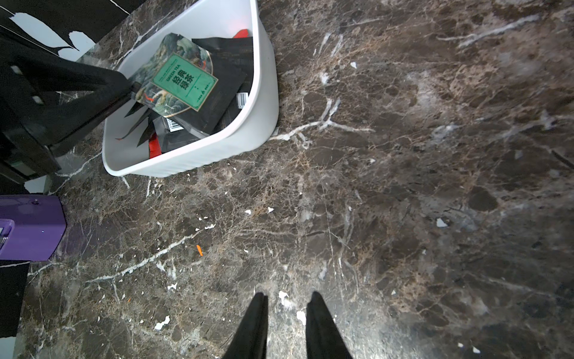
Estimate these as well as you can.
Prompt: Let me know the depth of the spot at pixel 517,176.
[A] 138 millimeters
[B] 85 millimeters
[C] 224 millimeters
Response: [A]

Prompt: What's the distance from my viewpoint to the spot at pixel 351,205?
[A] 86 millimeters
[B] 182 millimeters
Response: [B]

Prompt: Depth comparison between the spot at pixel 454,323 and the spot at pixel 269,109: which is farther?
[A] the spot at pixel 454,323
[B] the spot at pixel 269,109
Response: [B]

Prompt: Any idea how far the spot at pixel 517,176 is from the spot at pixel 305,230?
[A] 73 millimeters
[B] 158 millimeters
Response: [B]

Prompt: checking depth order, the spot at pixel 428,110 or the spot at pixel 487,228 nearer the camera?
[A] the spot at pixel 487,228
[B] the spot at pixel 428,110
Response: [A]

